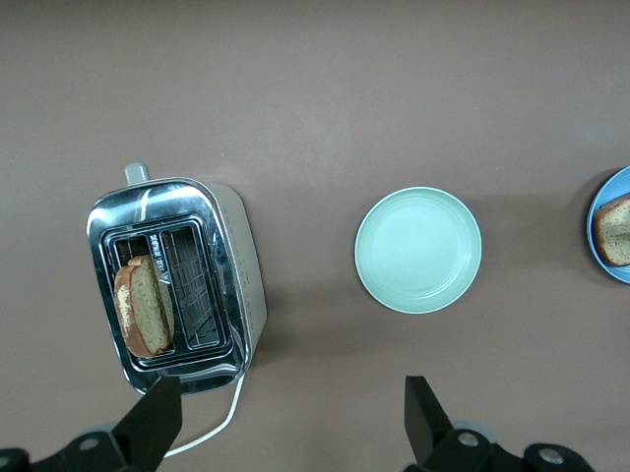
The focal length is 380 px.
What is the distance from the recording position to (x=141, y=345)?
1.276 ft

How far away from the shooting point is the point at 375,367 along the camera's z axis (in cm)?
63.2

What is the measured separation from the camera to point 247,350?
440 mm

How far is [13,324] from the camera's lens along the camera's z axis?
0.61 metres

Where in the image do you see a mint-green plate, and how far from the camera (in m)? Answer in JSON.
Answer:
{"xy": [417, 252], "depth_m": 0.608}

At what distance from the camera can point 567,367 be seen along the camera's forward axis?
64.0 cm

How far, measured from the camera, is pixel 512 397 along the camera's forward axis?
2.110ft

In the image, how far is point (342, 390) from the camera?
63.5 cm

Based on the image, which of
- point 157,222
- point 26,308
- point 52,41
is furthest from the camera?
point 26,308

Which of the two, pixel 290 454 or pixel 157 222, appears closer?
pixel 157 222

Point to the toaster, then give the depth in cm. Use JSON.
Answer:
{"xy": [227, 276], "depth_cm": 42.7}

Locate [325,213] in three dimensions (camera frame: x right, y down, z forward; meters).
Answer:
(0.011, -0.042, 0.603)

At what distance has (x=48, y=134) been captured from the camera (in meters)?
0.58

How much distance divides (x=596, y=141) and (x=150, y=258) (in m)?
0.68

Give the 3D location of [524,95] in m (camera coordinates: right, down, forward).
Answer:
(0.321, -0.226, 0.590)

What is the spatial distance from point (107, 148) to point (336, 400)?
1.788 feet

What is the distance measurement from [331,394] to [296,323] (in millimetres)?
137

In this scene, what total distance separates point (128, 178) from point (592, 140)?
2.243 feet

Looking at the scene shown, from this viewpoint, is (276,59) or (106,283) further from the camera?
(276,59)
